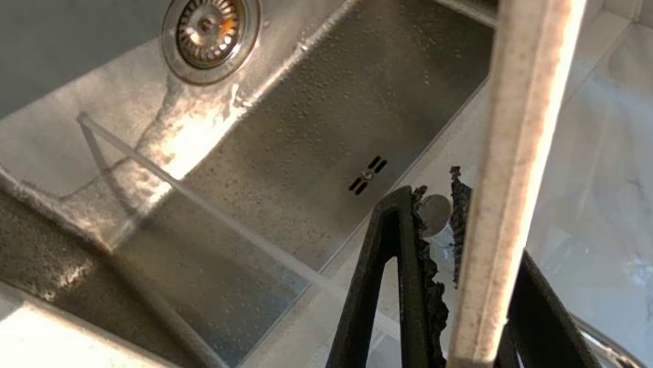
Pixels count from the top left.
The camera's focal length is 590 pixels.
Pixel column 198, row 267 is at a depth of 24.1 in.
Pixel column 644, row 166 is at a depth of 25.8 in.
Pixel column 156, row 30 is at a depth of 21.8 in.
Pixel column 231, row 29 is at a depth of 24.3 in.
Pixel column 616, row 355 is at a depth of 19.4 in.
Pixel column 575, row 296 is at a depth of 23.3 in.
